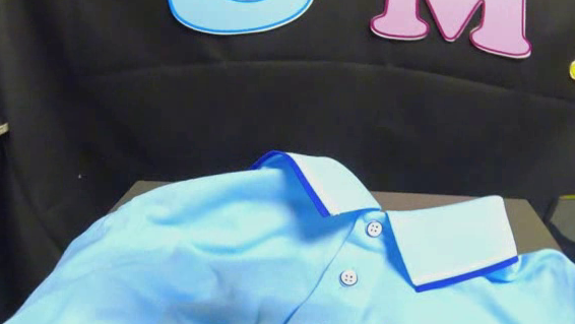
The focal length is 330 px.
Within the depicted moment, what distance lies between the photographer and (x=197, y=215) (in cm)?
21.3

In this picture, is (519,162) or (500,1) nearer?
(500,1)

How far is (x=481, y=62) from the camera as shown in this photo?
2.053 feet

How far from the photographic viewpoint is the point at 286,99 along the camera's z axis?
28.62 inches

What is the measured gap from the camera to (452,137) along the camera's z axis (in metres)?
0.73

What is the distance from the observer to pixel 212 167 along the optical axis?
2.732 ft

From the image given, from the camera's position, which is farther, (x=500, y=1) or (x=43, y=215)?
(x=43, y=215)

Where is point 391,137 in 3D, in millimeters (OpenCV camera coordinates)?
(245, -71, 749)

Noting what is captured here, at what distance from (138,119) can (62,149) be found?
0.30m

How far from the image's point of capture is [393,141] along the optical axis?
75.3 centimetres

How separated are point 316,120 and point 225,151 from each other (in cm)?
24.2

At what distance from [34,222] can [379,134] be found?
1.04 meters

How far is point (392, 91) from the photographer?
27.31 inches

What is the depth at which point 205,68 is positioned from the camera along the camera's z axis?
0.70 meters

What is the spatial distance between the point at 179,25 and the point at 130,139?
366mm

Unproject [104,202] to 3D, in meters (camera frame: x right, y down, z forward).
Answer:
(-0.593, 0.131, 0.930)
